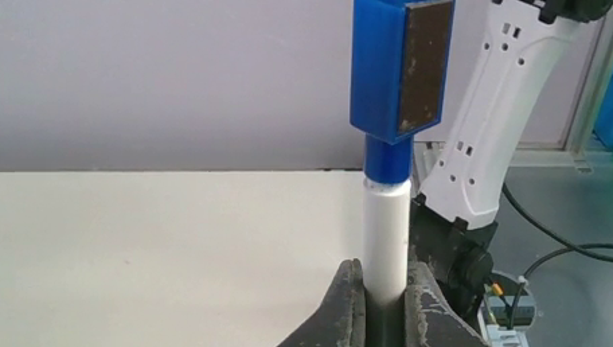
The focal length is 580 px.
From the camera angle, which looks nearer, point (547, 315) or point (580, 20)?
point (580, 20)

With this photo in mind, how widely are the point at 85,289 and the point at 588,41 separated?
704 mm

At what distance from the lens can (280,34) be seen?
777mm

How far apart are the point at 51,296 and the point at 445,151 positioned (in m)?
0.453

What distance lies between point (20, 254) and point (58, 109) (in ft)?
0.732

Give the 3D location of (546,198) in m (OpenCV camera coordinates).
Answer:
(0.332, 0.034, 0.759)

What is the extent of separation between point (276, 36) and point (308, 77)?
7.1cm

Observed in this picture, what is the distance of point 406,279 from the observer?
120mm

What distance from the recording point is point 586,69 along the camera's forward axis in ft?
2.552

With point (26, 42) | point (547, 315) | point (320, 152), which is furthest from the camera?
point (320, 152)

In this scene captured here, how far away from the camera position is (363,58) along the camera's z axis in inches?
3.73

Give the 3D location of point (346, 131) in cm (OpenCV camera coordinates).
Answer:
(6.2, -6.2, 86.2)

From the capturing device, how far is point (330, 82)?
818 mm

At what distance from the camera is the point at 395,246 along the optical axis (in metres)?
0.113

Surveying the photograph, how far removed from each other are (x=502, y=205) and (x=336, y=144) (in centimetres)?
26.4

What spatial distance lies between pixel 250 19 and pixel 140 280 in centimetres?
34.9

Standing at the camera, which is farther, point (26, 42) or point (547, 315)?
point (26, 42)

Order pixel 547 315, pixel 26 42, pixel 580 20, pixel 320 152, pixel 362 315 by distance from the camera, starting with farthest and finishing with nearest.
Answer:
1. pixel 320 152
2. pixel 26 42
3. pixel 547 315
4. pixel 580 20
5. pixel 362 315

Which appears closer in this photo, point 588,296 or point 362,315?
point 362,315

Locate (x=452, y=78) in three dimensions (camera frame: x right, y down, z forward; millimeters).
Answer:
(208, -135, 806)

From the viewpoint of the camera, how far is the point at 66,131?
869mm

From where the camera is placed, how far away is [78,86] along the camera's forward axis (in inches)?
32.57

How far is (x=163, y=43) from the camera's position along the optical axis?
0.788 meters
